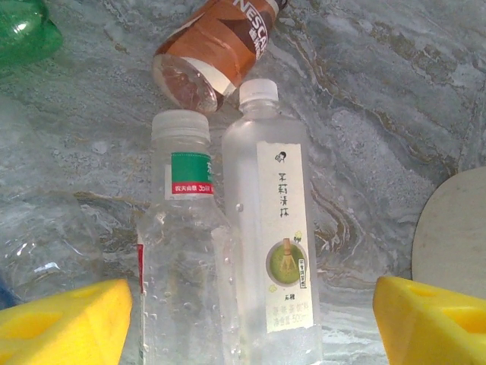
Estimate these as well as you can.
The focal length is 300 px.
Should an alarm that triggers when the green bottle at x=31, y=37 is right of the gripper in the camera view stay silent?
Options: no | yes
yes

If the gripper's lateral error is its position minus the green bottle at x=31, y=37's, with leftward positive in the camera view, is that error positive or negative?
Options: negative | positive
negative

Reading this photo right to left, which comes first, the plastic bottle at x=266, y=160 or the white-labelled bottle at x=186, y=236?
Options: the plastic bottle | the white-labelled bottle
the plastic bottle

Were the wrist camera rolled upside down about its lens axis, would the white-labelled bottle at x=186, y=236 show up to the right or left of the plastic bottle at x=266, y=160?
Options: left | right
right

